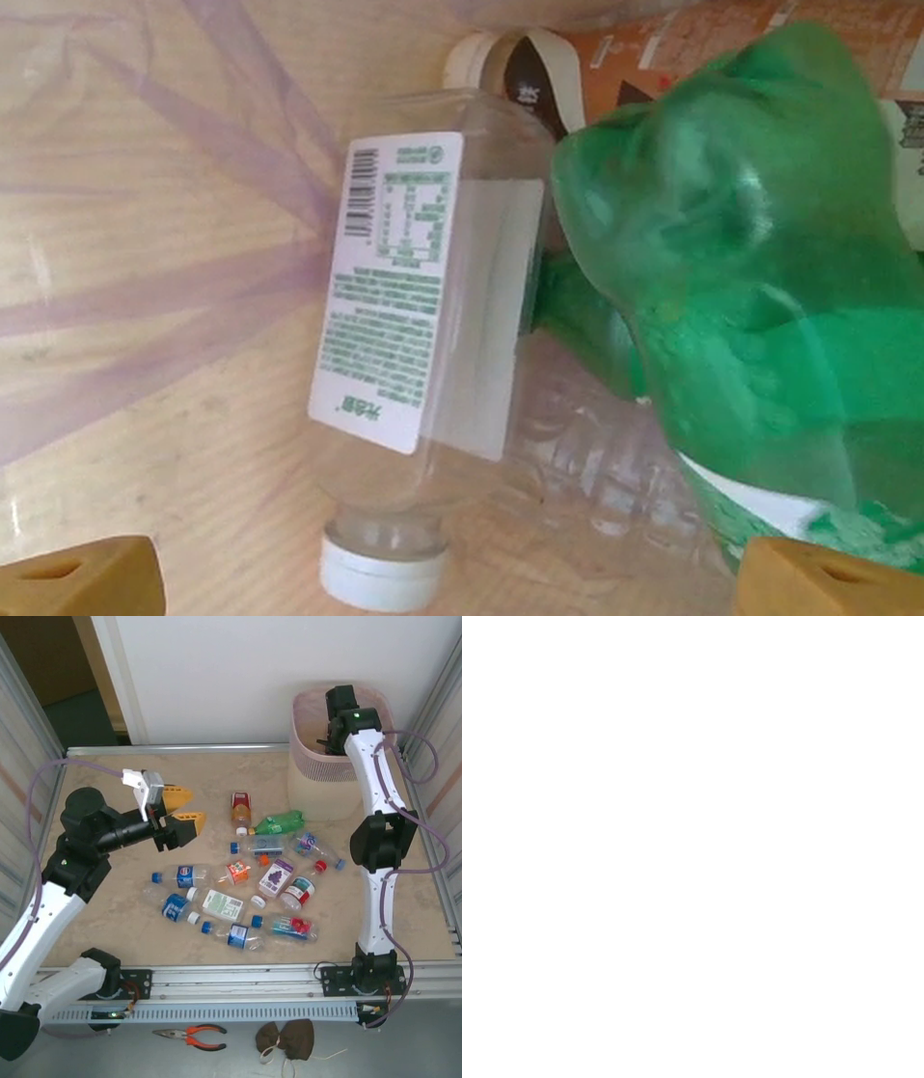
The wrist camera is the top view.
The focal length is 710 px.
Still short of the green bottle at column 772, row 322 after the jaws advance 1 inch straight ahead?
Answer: Yes.
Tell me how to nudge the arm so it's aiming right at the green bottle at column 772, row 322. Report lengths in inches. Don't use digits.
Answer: Right two inches and up one inch.
